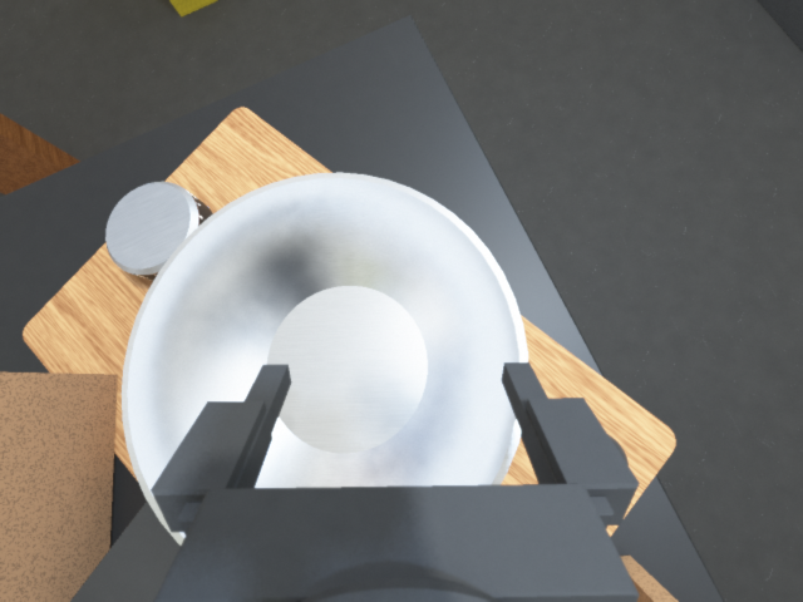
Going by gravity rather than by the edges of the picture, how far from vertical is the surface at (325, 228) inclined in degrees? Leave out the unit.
40
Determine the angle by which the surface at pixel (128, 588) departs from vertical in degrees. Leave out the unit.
90
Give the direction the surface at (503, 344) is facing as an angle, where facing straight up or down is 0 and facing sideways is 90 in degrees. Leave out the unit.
66
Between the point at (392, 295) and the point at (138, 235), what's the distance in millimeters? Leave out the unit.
218
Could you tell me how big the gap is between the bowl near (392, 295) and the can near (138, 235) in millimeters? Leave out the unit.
43
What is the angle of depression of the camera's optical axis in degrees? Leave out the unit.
76
